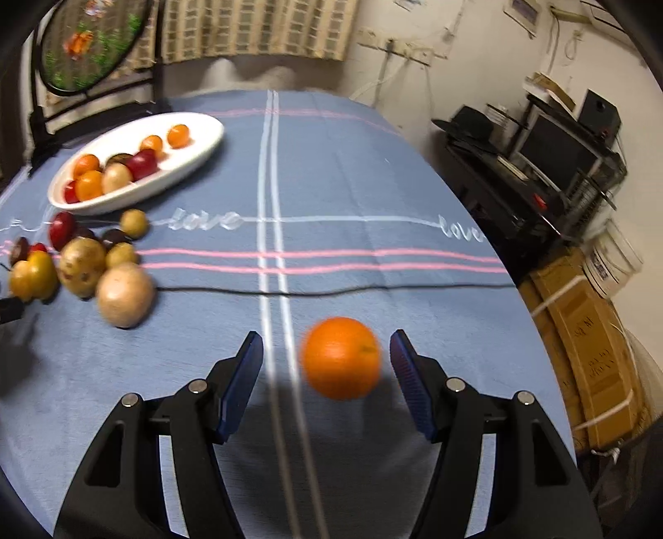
[request] Can I get the width of the orange at (339, 350)? Use centimetres.
[reply] Approx. 3.9cm
[request] closer to camera: the white oval plate or the tan fruit at (125, 290)?
[reply] The tan fruit
[request] What depth does the camera see the orange at (339, 350) at? Use centimetres.
[reply] Approx. 11.3cm
